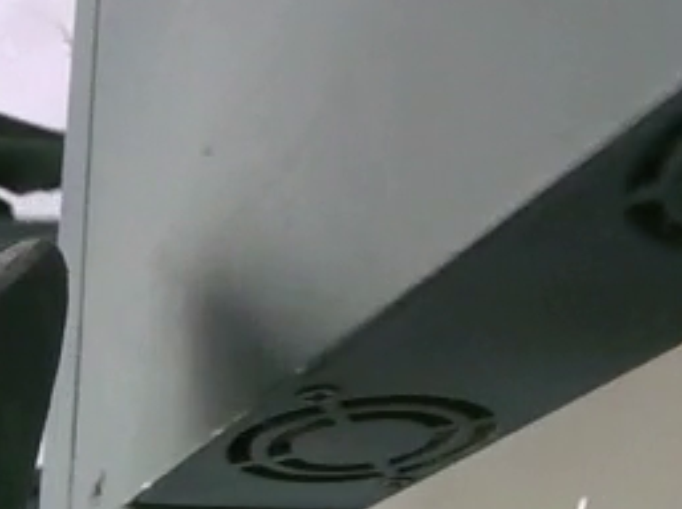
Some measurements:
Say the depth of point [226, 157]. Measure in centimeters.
Point [226, 157] sits about 15.1 centimeters away.

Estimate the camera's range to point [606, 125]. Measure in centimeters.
About 8.2 centimeters from the camera.

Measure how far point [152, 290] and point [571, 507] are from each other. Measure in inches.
approx 14.7 inches

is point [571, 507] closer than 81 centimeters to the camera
yep

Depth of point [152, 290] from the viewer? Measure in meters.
0.169 meters or so.

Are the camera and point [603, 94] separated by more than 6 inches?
nope

